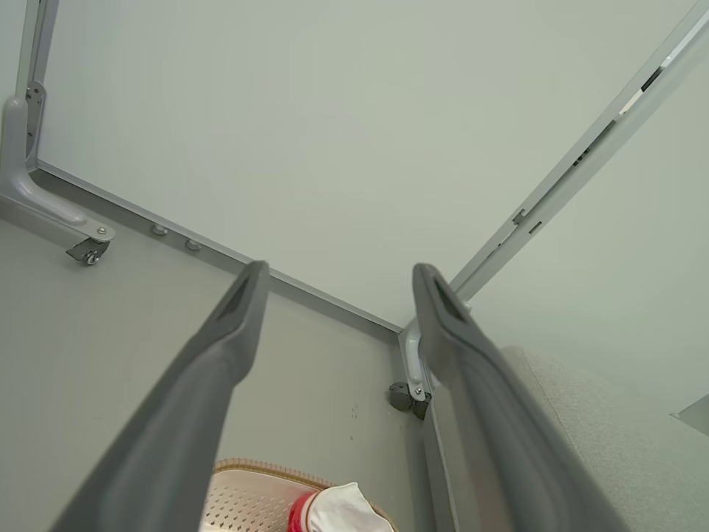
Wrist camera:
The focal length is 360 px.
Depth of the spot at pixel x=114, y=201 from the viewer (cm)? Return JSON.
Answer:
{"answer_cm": 74.4}
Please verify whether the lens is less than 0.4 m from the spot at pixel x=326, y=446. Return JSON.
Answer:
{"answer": false}
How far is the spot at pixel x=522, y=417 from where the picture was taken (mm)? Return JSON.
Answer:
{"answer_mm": 64}
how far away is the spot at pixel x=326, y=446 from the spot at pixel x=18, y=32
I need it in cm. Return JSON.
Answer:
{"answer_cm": 83.7}
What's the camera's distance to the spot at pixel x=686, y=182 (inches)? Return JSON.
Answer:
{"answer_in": 30.6}
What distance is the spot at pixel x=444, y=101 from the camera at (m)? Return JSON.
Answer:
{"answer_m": 0.672}
